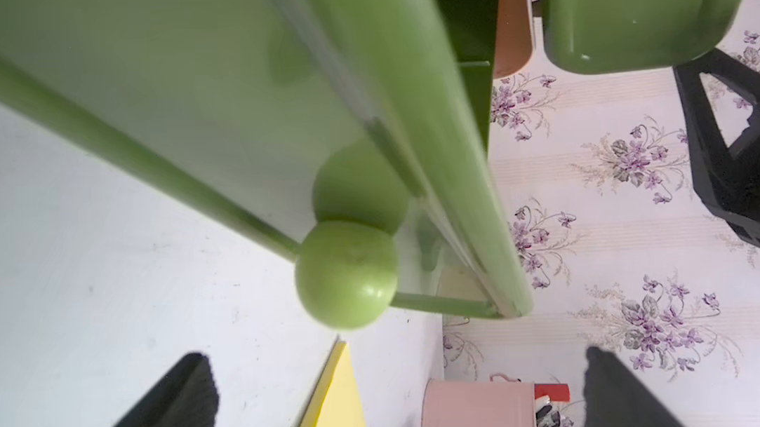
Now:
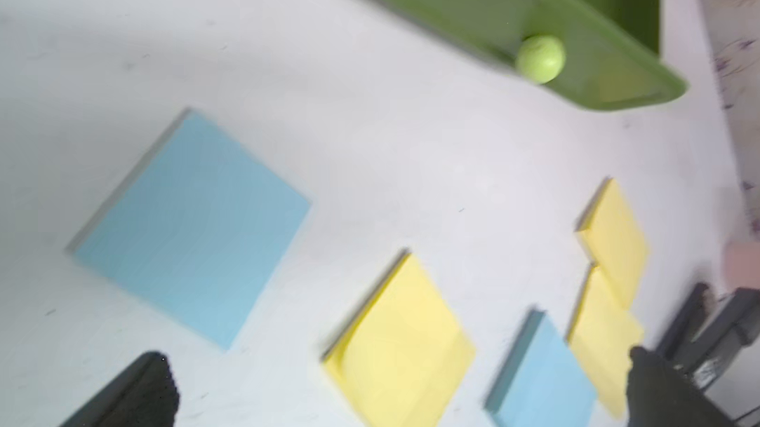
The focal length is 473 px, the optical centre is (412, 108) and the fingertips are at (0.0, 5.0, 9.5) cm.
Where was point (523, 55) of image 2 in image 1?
[329, 271]
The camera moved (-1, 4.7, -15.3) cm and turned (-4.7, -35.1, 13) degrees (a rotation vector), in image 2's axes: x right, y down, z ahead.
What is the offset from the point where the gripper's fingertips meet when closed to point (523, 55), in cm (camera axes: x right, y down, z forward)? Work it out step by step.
Match in image 1: (329, 271)
Lens distortion: small
Corrected for the turn = (329, 271) rotated by (4.7, 35.1, -13) degrees = (670, 223)
Disparity in y = 223 − 55 = 168 px
Pixels from centre = 223 − 108 = 115 px
Depth = (focal length × move down − pixels from centre × move ahead) ÷ disparity = (473 × 4.7 − 115 × (-15.3)) ÷ 168 = (2223.1 − (-1759.5)) ÷ 168 = 3982.6 ÷ 168 = 23.7 cm
Right of the camera ≈ 5.5 cm
Down from the camera ≈ -2.5 cm
From the fingertips = (right, down, depth) − fingertips = (5.5, -2.5, 23.7) − (0.0, 5.0, 9.5) = (5.5, -7.5, 14.2) cm
Would closing now pinch that exact spot? no
